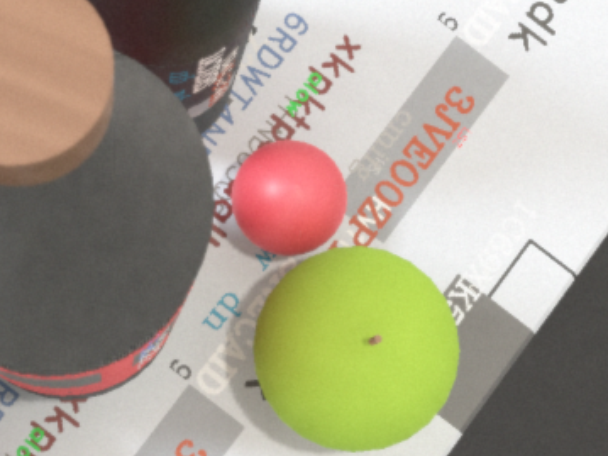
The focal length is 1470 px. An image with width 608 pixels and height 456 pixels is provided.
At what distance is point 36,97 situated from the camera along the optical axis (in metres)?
0.217

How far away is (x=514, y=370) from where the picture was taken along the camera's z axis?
1.422 meters

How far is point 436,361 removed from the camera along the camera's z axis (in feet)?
1.534

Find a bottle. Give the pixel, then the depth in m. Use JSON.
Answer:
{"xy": [41, 189], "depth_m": 0.240}

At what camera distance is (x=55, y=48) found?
21.9cm

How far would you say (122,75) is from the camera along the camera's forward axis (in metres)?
0.315

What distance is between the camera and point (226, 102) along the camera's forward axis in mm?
522

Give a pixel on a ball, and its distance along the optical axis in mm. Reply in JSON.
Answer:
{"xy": [288, 197], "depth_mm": 487}

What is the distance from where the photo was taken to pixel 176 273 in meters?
0.322

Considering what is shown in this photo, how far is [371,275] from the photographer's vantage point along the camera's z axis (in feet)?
1.537

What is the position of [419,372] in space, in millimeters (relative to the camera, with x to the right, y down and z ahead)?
(36, 45, 464)
